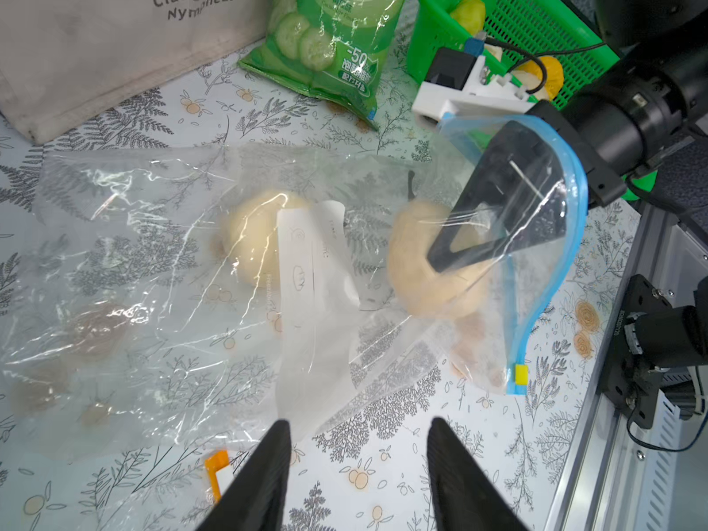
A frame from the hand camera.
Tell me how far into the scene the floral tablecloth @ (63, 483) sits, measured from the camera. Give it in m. 0.184m.
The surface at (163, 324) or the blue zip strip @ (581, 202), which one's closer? The blue zip strip @ (581, 202).
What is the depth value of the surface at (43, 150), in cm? 24.4cm.
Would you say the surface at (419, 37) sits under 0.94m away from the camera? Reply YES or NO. YES.
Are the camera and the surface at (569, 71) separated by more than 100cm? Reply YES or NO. NO.
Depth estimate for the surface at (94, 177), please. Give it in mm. 250mm.
